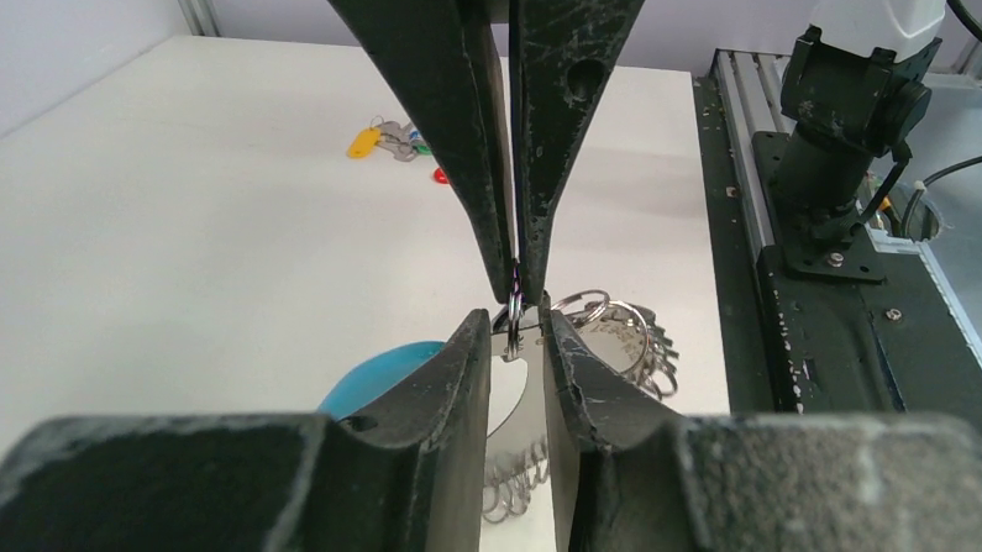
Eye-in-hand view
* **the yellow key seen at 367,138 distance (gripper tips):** 43.5 cm
